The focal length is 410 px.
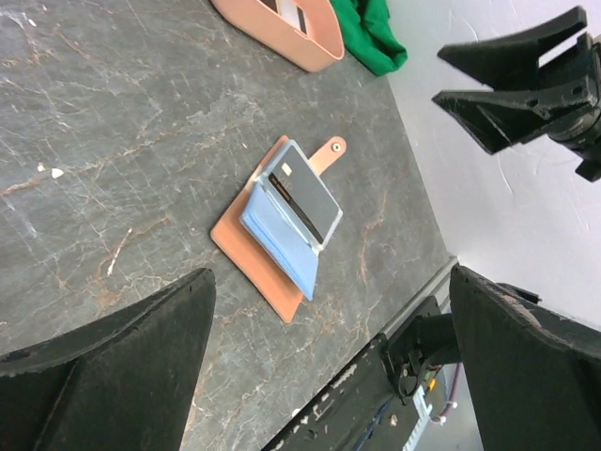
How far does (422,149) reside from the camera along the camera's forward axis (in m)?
0.762

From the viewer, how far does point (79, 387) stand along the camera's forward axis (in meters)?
0.074

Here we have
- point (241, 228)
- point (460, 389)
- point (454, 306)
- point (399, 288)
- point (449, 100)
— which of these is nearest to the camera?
point (454, 306)

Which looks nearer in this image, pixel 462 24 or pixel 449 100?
pixel 449 100

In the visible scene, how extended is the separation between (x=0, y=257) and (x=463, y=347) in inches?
8.23

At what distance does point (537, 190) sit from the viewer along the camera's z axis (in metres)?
0.679

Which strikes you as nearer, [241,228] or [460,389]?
[241,228]

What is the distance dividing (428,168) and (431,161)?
0.015 metres

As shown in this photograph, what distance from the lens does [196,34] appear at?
1.170 feet

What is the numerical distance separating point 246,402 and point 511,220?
2.016 feet

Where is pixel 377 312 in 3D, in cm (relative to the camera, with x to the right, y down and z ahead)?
(9.1, 10.2, 46.9)

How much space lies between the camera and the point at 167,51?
32.5cm

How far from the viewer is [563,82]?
0.326 m

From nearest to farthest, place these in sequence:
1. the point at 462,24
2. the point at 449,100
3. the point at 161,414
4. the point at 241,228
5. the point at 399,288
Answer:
the point at 161,414 → the point at 241,228 → the point at 449,100 → the point at 399,288 → the point at 462,24

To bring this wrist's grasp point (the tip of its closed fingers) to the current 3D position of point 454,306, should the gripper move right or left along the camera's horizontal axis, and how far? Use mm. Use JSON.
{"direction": "right", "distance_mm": 43}

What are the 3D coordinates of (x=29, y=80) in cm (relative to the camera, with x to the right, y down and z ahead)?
(-14.9, -8.0, 23.6)

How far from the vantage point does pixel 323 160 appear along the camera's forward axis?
44.5 cm

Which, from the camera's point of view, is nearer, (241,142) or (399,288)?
(241,142)

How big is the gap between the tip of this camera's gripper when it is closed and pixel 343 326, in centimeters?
27.1

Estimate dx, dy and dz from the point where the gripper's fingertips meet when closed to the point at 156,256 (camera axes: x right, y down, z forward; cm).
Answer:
(-10.2, 0.0, 11.8)

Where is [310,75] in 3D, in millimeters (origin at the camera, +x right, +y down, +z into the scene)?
(13, -185, 503)

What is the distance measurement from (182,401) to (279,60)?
407 millimetres

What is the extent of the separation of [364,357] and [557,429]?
0.360 m

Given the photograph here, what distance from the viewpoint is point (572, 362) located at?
6.8cm

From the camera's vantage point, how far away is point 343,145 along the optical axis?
0.448 metres

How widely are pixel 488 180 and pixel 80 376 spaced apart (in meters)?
0.757

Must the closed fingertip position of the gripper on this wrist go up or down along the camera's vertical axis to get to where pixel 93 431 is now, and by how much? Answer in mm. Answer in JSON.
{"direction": "down", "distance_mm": 19}
